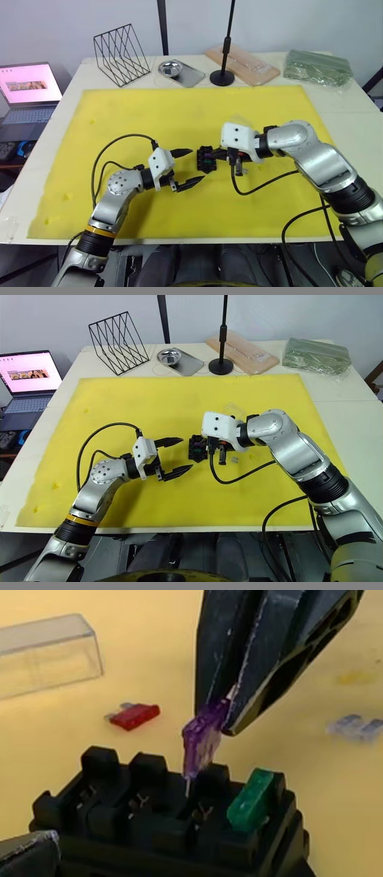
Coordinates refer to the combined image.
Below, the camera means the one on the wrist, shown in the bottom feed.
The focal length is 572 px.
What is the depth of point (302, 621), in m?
0.12
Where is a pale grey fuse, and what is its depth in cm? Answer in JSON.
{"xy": [356, 724], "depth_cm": 22.2}
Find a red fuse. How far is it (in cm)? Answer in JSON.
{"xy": [133, 717], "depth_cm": 24.2}
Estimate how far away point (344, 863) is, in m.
0.16
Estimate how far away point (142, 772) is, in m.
0.15
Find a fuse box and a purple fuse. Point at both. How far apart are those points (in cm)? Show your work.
Fuse box: pixel (176, 867), depth ≈ 13.1 cm
Purple fuse: pixel (201, 740), depth ≈ 13.1 cm
Offset across the image ≈ 3.0 cm
Depth offset = 13.1 - 13.1 = 0.0 cm
Distance = √(offset across the image² + depth offset²) = √(3.0² + 0.0²) = 3.0 cm
